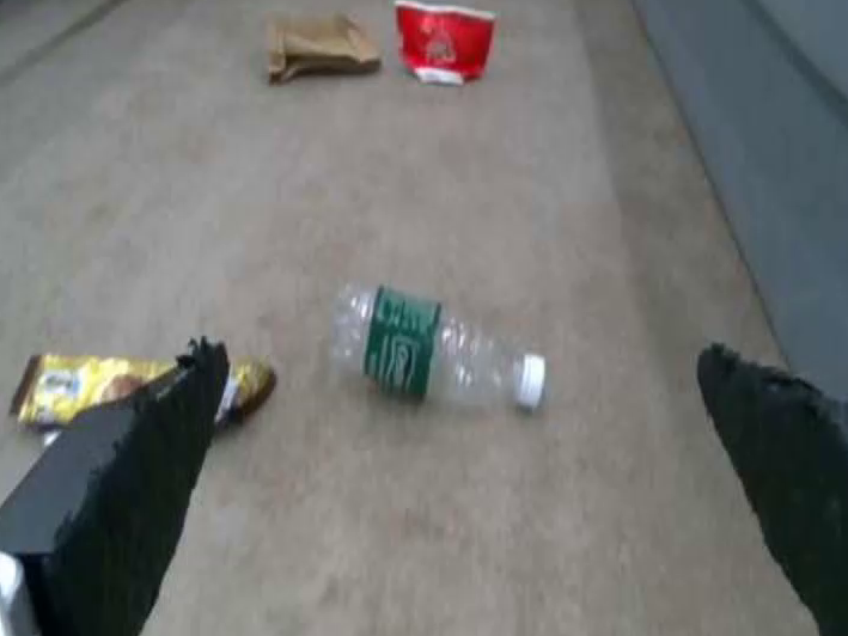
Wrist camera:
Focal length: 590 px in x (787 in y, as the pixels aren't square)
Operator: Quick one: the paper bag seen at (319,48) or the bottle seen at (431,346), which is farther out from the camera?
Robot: The paper bag
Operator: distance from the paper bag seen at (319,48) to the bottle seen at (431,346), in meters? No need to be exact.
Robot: 0.63 m
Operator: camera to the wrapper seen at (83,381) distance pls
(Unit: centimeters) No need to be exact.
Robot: 49 cm
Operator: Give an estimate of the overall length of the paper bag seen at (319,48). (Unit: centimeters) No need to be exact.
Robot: 17 cm
